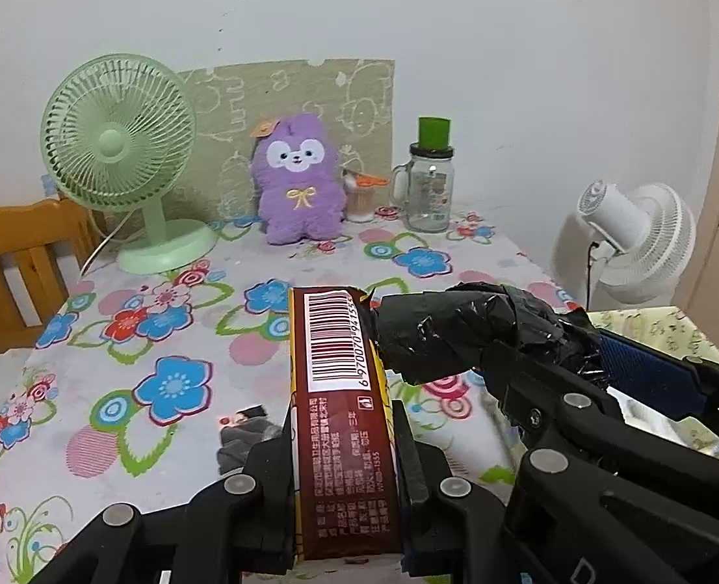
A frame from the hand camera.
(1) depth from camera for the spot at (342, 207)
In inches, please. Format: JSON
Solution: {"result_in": 25.0}
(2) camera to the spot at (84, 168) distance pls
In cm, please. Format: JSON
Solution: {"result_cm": 40.0}
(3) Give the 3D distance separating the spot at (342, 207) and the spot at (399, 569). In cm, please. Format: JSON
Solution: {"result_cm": 52.8}
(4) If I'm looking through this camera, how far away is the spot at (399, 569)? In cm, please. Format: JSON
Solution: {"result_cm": 21.2}
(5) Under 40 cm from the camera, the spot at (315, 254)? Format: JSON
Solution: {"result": false}
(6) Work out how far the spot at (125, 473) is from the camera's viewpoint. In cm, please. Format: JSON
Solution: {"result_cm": 26.0}
